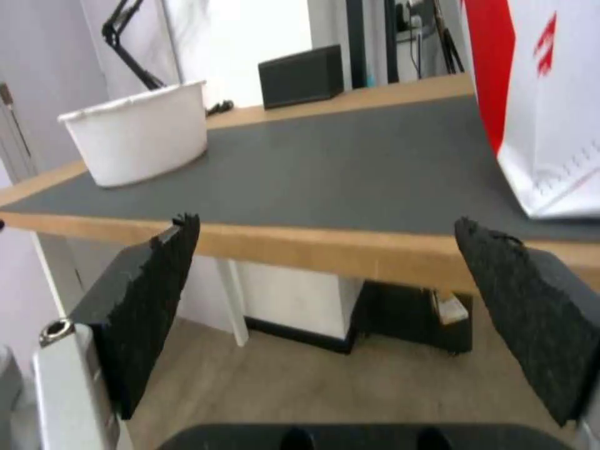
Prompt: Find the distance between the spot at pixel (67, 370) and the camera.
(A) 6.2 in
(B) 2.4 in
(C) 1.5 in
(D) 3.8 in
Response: (B) 2.4 in

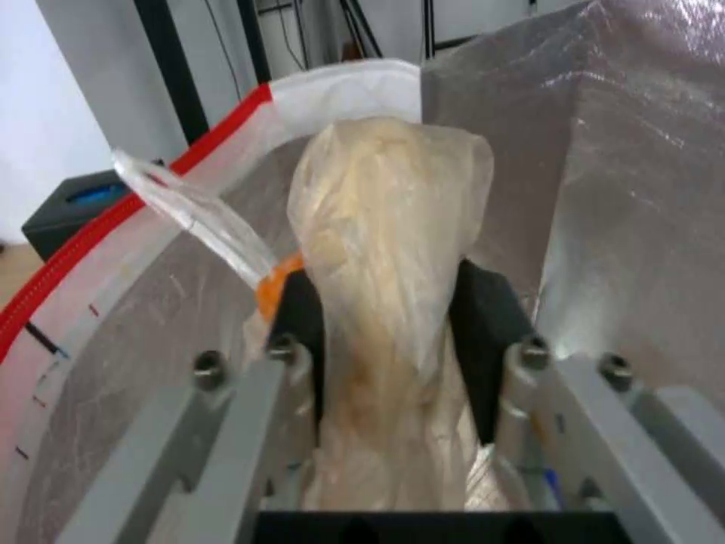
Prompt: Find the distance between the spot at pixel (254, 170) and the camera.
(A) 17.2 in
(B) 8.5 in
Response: (B) 8.5 in

